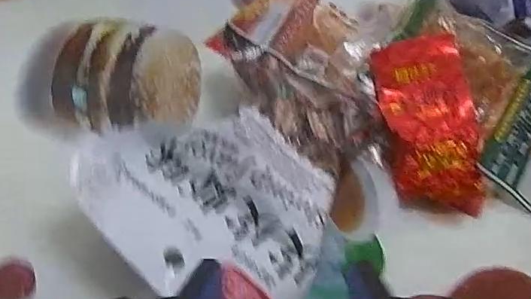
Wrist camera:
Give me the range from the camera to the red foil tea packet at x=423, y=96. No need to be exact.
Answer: 327 mm.
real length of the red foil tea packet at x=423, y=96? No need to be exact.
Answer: 102 mm.
